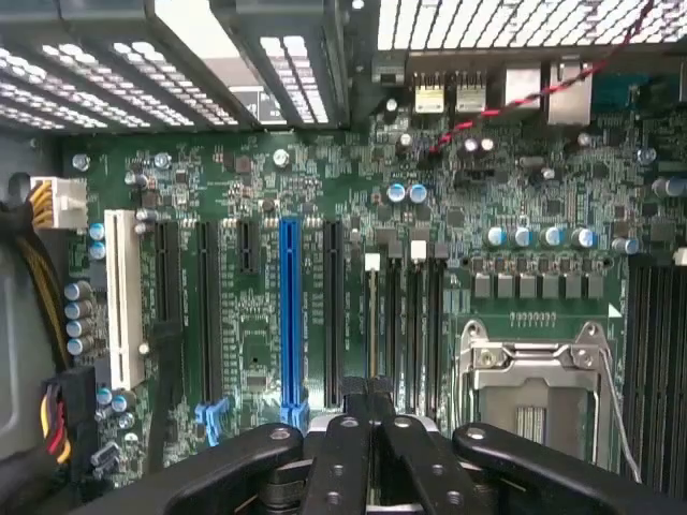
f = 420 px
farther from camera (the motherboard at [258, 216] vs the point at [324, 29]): The motherboard at [258, 216]
